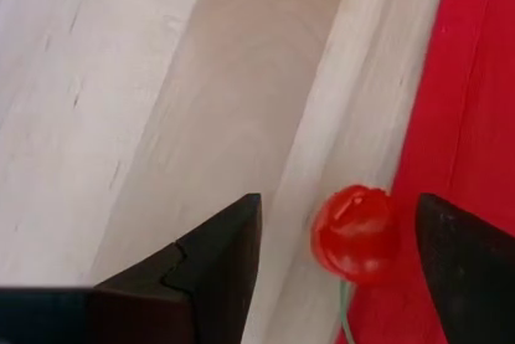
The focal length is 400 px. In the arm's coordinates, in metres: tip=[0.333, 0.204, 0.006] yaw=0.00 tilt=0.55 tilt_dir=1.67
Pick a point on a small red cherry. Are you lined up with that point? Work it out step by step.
Small red cherry: at (354, 232)
Where the gripper would land: (342, 212)
Offset right in the picture ≈ 0.003 m
Offset up in the picture ≈ -0.005 m
Picture right, in the arm's axes = (cos(yaw), sin(yaw)) = (cos(0.00), sin(0.00)) = (1.000, 0.000)
Picture up, in the arm's axes = (-sin(yaw), cos(yaw)) = (0.000, 1.000)
Move = offset right × picture right + offset up × picture up = 0.003 × (1.000, 0.000) + (-0.005) × (0.000, 1.000) = (0.003, -0.005) m
Target = tip + move = (0.333, 0.204) + (0.003, -0.005) = (0.336, 0.199) m
Length of the move = √(0.003² + (-0.005)²) = 0.006 m
Lined up (within 0.02 m)? 0.006 < 0.02, so yes
